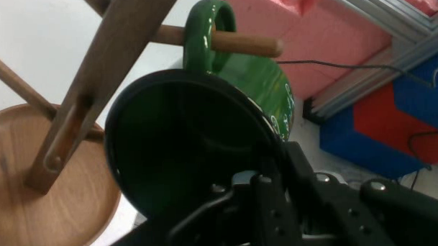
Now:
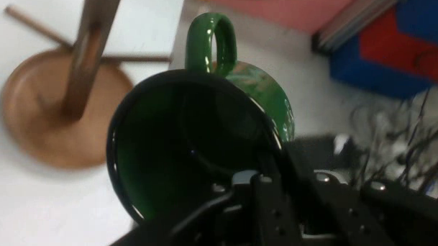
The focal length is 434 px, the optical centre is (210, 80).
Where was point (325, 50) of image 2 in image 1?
[317, 118]
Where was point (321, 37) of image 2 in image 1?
[314, 104]
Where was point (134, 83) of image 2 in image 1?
hidden
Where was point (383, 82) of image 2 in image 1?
[375, 157]
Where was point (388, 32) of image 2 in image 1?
[385, 107]
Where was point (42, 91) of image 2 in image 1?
[10, 154]
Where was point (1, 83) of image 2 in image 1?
out of view
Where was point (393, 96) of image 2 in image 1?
[384, 172]
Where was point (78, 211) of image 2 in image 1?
out of view
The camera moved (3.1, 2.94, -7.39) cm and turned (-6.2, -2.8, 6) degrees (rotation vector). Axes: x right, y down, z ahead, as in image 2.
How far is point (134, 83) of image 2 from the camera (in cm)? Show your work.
Match in image 1: hidden, so can't triangulate
Depth ≈ 55.2 cm
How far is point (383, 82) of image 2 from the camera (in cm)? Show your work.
Match in image 1: (375, 157)
Lens distortion: small
Corrected for the turn = (375, 157) rotated by (6.2, 2.8, -6) degrees = (403, 92)
Disparity in x = 403 - 383 = 20 px
Pixels from centre = 403 - 210 = 193 px
Depth = (focal length × move right - pixels from centre × move ahead) / disparity = (434 × 3.1 - 193 × (-7.39)) / 20 = (1345.4 - (-1426.27)) / 20 = 2771.67 / 20 = 138.6 cm
